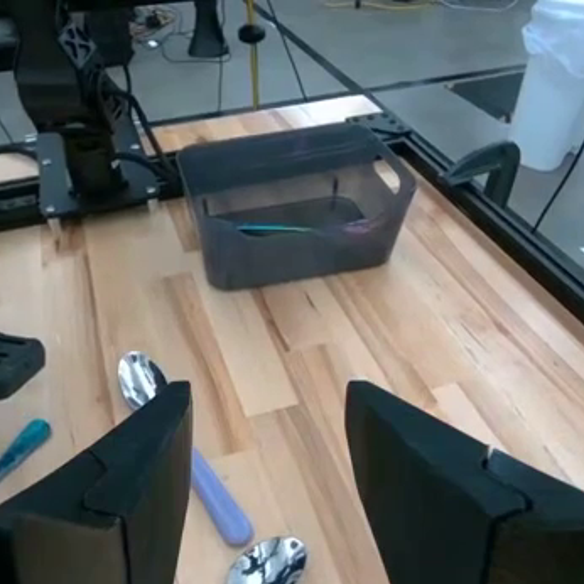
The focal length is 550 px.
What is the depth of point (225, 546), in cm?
33.2
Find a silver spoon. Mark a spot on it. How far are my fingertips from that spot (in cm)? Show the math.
Where the fingertips would meet: at (279, 400), depth: about 10.9 cm
Silver spoon: at (269, 567), depth: about 30.3 cm
Forward = object depth - fingertip depth = 30.3 - 10.9 = 19.4 cm
Right of the fingertips: about 1.3 cm
Down from the fingertips: about 12.6 cm
Distance = sqrt(forward^2 + right^2 + down^2) = sqrt(19.4^2 + 1.3^2 + 12.6^2) = 23.2 cm
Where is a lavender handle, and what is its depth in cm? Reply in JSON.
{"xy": [227, 515], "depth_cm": 33.9}
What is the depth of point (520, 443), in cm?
37.3
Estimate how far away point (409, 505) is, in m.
0.080
